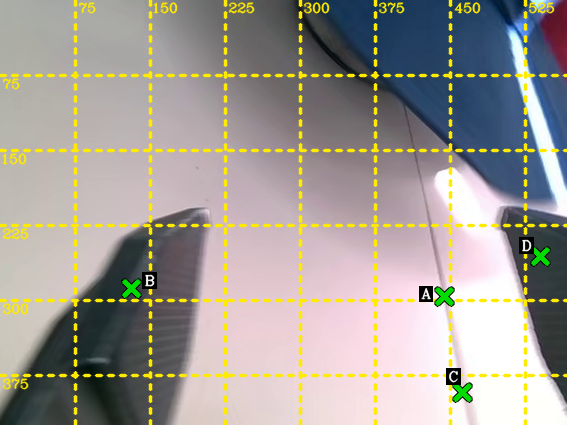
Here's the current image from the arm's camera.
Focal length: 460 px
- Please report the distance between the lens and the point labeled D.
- 8.6 cm
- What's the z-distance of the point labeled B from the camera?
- 6.6 cm
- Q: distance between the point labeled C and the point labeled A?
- 5.5 cm
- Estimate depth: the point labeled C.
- 25.6 cm
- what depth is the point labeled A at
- 28.2 cm
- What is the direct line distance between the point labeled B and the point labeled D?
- 7.3 cm
